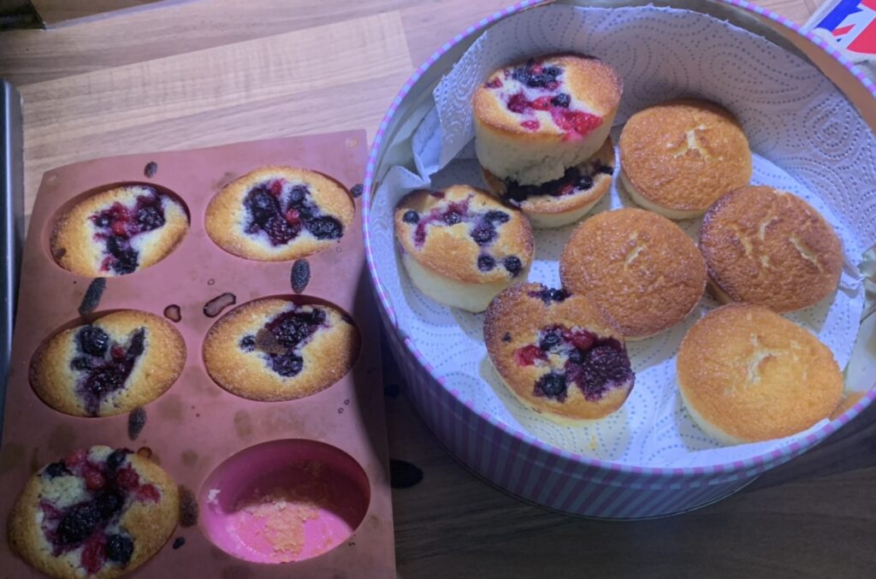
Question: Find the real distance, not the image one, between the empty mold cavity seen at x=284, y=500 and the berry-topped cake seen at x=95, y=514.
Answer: approx 7.8 centimeters

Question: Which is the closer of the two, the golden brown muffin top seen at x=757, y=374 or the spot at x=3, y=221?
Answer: Pretty sure it's the golden brown muffin top seen at x=757, y=374.

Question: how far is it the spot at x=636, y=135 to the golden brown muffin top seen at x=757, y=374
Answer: It's about 12.5 centimeters.

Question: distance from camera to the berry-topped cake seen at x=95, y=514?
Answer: About 45.5 centimeters from the camera.

